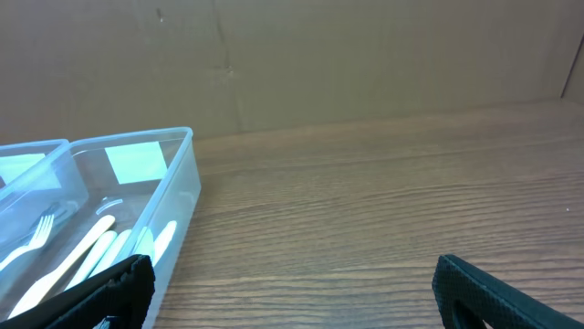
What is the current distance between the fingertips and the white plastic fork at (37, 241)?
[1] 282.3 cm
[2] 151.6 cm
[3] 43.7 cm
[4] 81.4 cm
[3] 43.7 cm
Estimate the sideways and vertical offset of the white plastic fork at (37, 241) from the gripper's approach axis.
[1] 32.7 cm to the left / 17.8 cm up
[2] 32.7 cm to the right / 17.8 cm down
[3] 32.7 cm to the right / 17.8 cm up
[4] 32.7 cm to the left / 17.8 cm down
[4] 32.7 cm to the left / 17.8 cm down
